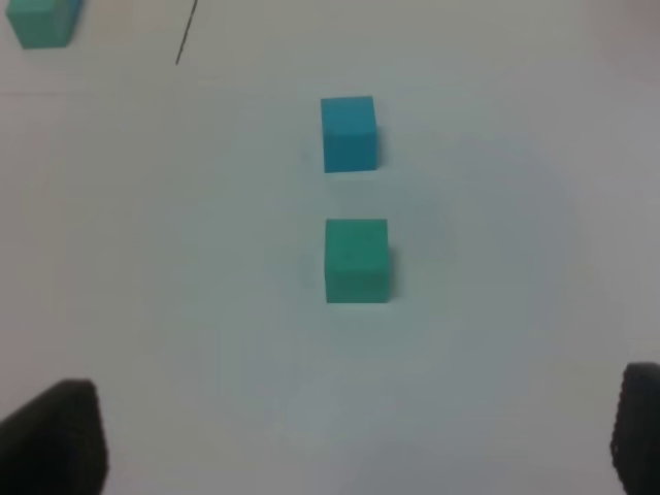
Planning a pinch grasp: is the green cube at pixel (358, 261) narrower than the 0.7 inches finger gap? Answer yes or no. no
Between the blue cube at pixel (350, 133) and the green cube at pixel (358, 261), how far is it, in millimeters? about 113 millimeters
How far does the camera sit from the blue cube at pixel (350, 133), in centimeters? about 45.6 centimeters
